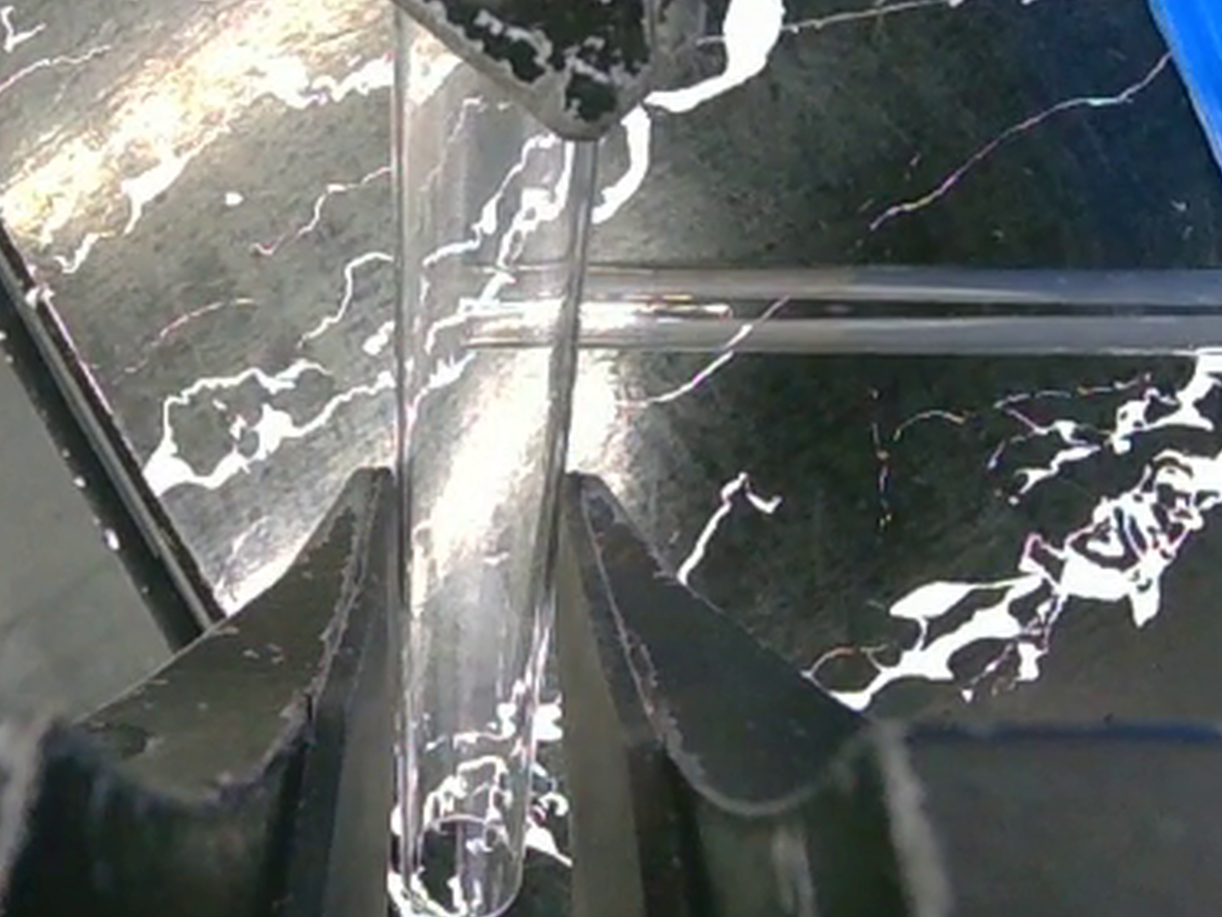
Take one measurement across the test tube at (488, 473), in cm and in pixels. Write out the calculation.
True span ~ 1.8 cm
Edges: (399, 473), (560, 473)
Span in the image = 560 - 399 = 161 px
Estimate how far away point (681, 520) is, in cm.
28.0
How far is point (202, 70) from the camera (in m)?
0.298
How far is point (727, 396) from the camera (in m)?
0.277
